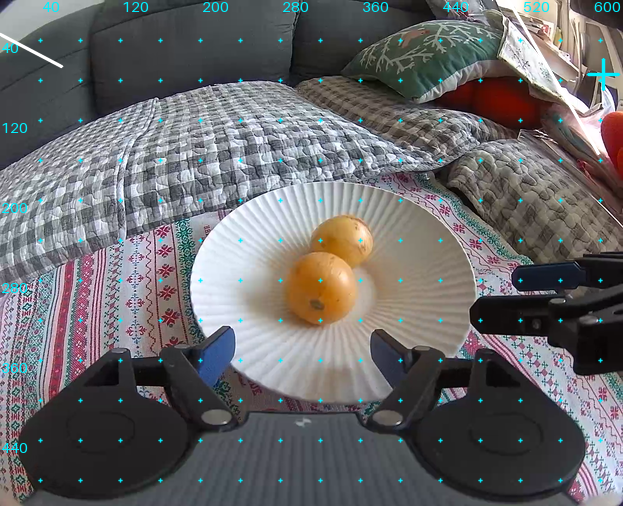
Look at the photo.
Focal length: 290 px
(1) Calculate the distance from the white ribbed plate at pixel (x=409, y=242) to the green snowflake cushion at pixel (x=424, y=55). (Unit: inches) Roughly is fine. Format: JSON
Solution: {"estimate_in": 15}
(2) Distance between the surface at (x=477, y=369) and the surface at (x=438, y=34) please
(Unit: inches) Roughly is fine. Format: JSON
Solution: {"estimate_in": 22}
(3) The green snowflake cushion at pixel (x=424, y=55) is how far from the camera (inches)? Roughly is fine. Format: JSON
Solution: {"estimate_in": 14}
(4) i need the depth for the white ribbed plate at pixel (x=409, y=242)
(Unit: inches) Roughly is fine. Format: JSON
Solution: {"estimate_in": 10}
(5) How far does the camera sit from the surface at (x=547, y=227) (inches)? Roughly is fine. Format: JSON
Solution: {"estimate_in": 10}
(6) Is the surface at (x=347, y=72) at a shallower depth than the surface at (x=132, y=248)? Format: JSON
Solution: {"estimate": false}
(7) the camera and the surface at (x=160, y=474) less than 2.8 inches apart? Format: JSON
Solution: {"estimate": true}
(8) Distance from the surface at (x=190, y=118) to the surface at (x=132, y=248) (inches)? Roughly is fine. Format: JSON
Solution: {"estimate_in": 11}
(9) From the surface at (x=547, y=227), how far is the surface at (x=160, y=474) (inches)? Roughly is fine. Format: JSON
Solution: {"estimate_in": 15}
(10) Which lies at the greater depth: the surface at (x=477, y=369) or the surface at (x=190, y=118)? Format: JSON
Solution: {"estimate": "surface at (x=190, y=118)"}
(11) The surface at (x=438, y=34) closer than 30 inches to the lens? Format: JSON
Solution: {"estimate": true}
